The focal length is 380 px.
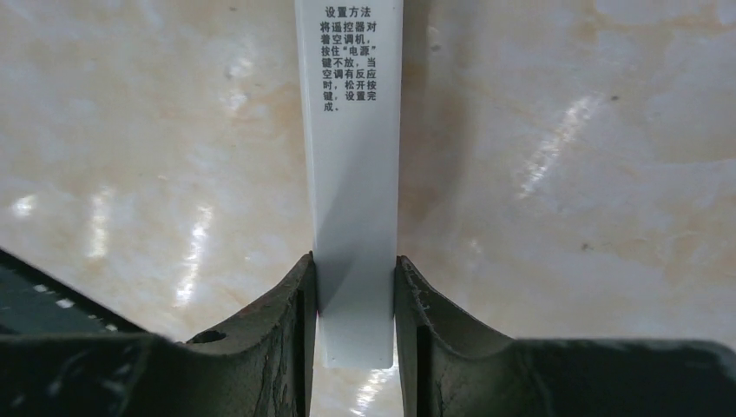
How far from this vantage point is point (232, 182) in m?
0.174

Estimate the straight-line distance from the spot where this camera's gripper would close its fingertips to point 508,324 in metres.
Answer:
0.077

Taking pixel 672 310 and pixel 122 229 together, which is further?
pixel 122 229

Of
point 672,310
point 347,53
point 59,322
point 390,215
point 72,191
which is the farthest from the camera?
point 59,322

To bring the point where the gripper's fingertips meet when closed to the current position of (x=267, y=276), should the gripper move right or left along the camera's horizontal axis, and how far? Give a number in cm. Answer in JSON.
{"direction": "left", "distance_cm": 4.8}

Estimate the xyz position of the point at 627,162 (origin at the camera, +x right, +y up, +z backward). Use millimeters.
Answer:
(91, 17, -130)

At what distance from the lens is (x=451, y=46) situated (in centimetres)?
12.9

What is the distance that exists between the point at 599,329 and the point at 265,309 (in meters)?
0.145

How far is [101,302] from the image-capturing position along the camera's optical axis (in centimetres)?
23.6

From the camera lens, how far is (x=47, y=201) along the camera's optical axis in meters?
0.210

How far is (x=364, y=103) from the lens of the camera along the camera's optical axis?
10.9 cm

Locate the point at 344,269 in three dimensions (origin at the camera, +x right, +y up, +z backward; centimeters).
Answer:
(-0.9, -2.1, -13.3)

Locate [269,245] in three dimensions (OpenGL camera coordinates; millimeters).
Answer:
(-48, -17, -184)

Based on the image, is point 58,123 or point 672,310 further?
point 58,123

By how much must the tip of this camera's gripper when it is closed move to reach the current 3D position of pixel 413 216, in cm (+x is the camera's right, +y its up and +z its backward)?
(2.3, 1.8, -1.0)

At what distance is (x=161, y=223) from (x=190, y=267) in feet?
0.091

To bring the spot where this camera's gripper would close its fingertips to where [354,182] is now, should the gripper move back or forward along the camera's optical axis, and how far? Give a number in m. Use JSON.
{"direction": "back", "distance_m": 0.030}

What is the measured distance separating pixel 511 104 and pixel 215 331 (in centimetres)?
11.7

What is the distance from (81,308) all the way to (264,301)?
0.724 feet

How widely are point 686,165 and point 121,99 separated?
228mm

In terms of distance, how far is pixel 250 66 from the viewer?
149 mm

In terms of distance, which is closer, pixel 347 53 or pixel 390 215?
pixel 347 53

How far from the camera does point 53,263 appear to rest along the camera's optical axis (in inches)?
9.12

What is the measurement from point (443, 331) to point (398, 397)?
0.151 metres

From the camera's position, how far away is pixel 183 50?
15.3 cm

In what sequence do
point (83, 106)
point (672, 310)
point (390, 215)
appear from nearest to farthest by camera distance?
point (390, 215) → point (672, 310) → point (83, 106)

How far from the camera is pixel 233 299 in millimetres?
206
